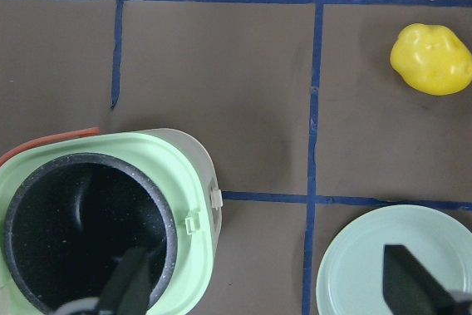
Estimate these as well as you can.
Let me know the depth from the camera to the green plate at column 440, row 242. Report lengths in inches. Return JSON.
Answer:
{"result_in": 17.8}
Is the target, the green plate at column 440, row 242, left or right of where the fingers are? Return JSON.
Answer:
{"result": "right"}
